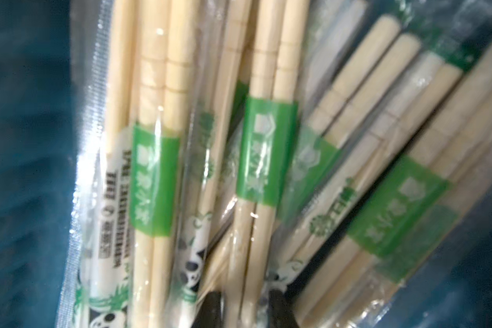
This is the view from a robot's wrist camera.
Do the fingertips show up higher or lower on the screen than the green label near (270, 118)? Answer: lower
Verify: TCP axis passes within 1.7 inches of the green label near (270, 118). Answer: no
